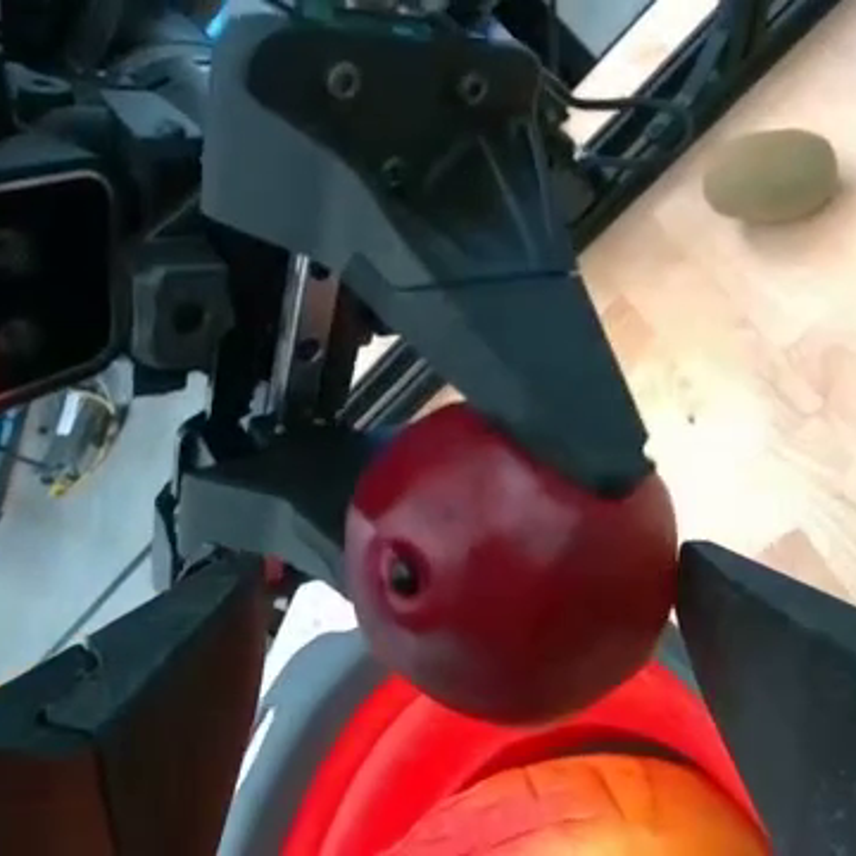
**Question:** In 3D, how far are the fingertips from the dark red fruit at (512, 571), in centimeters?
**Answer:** Around 1.8 cm to the dark red fruit at (512, 571).

